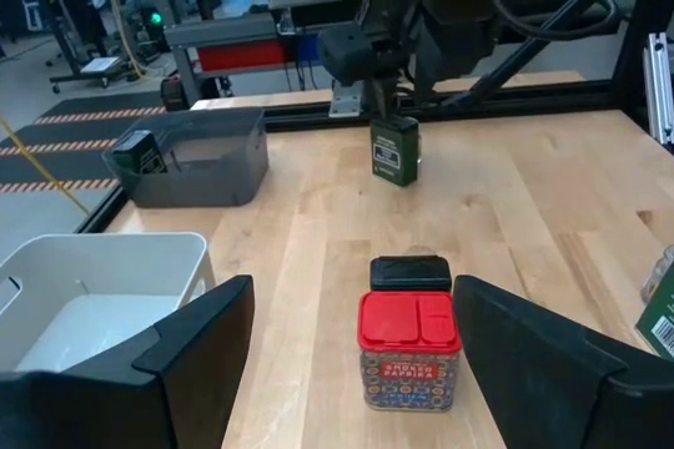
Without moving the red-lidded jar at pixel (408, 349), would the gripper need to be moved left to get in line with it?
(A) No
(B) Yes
(A) No
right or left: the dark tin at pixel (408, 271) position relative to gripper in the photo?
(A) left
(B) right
(B) right
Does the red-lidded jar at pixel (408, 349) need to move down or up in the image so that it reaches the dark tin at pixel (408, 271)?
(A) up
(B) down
(A) up
